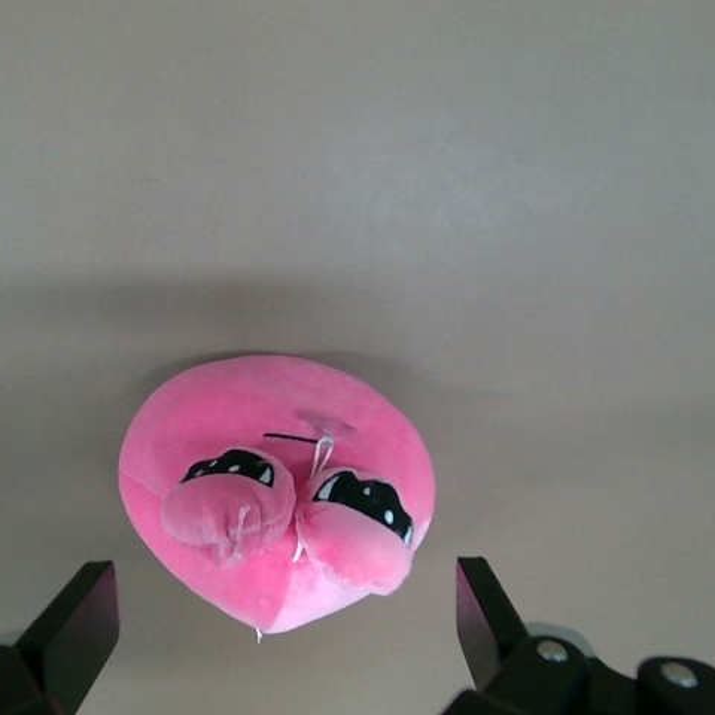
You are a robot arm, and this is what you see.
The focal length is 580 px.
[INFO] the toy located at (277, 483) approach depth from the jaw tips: 0.081 m
